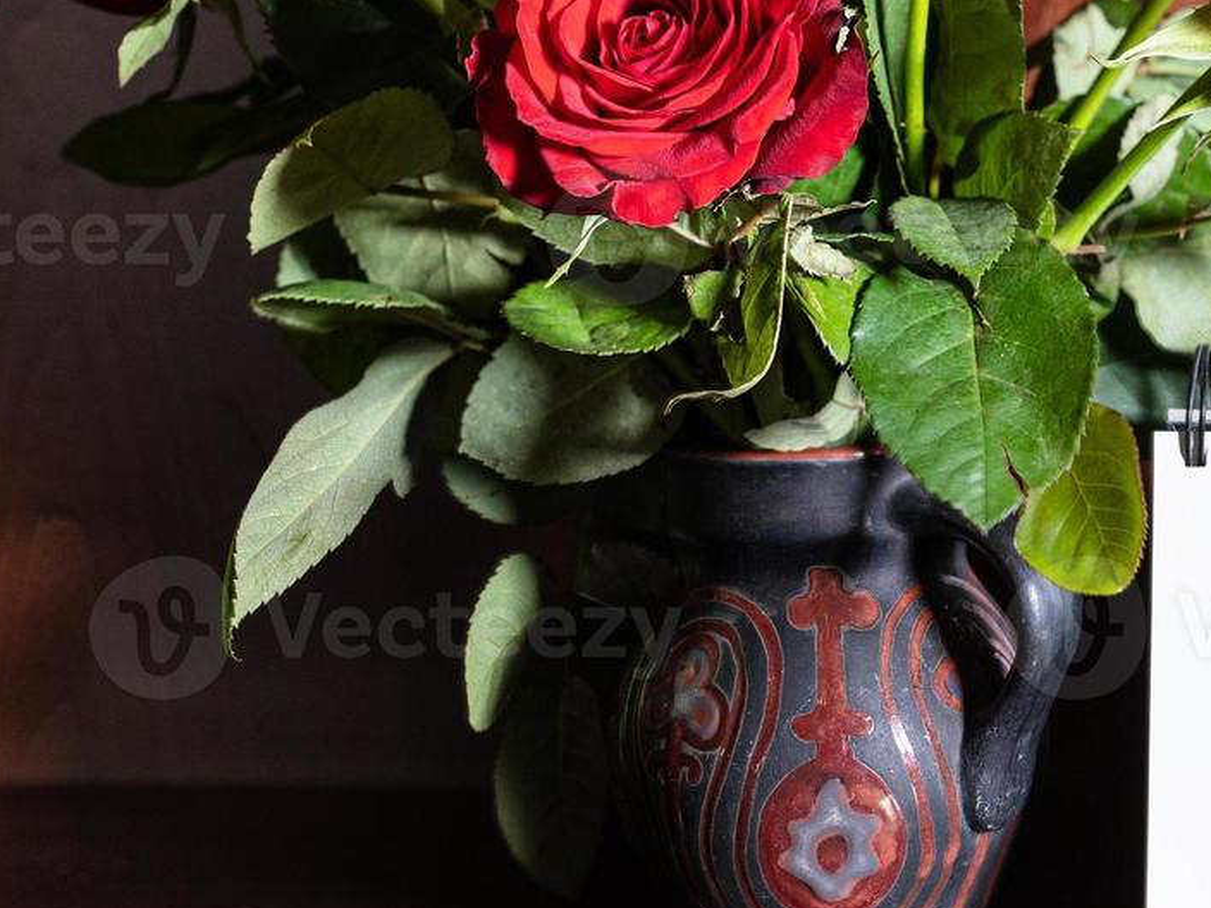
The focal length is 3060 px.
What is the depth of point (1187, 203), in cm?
65.0
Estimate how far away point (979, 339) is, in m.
0.59
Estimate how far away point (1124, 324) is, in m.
0.67
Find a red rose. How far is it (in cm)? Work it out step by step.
Position in the image: (666, 59)
Edges: (470, 79), (855, 42)
Span in pixels = √((855 − 470)² + (79 − 42)²) = 387 px
True span ≈ 7.0 cm
Depth = focal length × true span / span in pixels = 3060 × 7.0 / 387 = 55.3 cm
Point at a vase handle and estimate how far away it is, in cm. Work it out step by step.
Position in the image: (1029, 666)
Edges: (967, 518), (1015, 812)
Span in pixels = √((1015 − 967)² + (812 − 518)²) = 298 px
True span ≈ 6.0 cm
Depth = focal length × true span / span in pixels = 3060 × 6.0 / 298 = 61.6 cm
